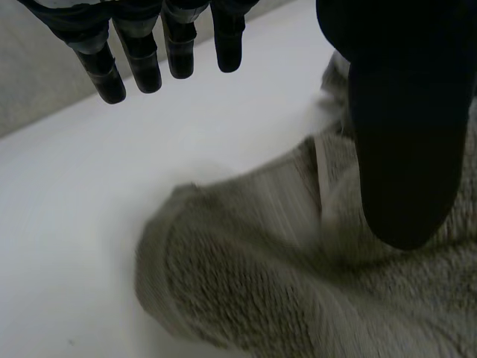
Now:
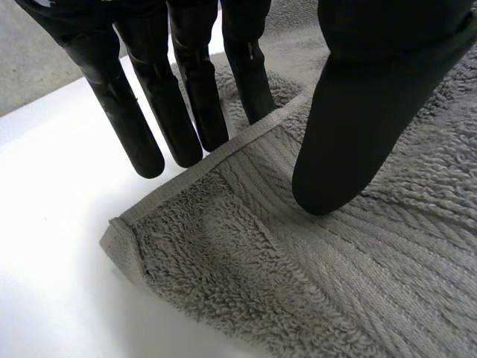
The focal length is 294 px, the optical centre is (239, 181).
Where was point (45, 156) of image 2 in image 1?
[37, 172]
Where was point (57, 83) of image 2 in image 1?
[60, 106]
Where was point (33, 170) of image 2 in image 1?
[26, 184]
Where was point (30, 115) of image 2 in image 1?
[33, 134]
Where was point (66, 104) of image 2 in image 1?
[63, 126]
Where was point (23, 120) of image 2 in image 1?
[27, 138]
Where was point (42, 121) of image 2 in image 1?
[41, 140]
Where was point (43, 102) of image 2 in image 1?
[46, 123]
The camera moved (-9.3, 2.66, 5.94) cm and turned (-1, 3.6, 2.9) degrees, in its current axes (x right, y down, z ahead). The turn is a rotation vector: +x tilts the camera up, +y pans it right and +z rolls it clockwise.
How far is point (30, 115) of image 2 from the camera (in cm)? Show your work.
Match in image 1: (33, 134)
Lens distortion: small
With the camera's turn undone = (33, 134) rotated by (1, -3.6, -2.9) degrees = (1, 138)
Disparity in x = 1 − 30 = -29 px
Pixels from centre = 1 − 239 = -238 px
Depth = (focal length × move right − pixels from centre × move ahead) / disparity = (294 × (-9.3) − (-238) × 5.94) / (-29) = (-2734.2 − (-1413.72)) / (-29) = -1320.48 / (-29) = 45.5 cm
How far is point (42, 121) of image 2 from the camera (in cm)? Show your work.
Match in image 1: (41, 140)
Lens distortion: small
With the camera's turn undone = (41, 140) rotated by (1, -3.6, -2.9) degrees = (10, 144)
Disparity in x = 10 − 42 = -32 px
Pixels from centre = 10 − 239 = -229 px
Depth = (focal length × move right − pixels from centre × move ahead) / disparity = (294 × (-9.3) − (-229) × 5.94) / (-32) = (-2734.2 − (-1360.26)) / (-32) = -1373.94 / (-32) = 42.9 cm
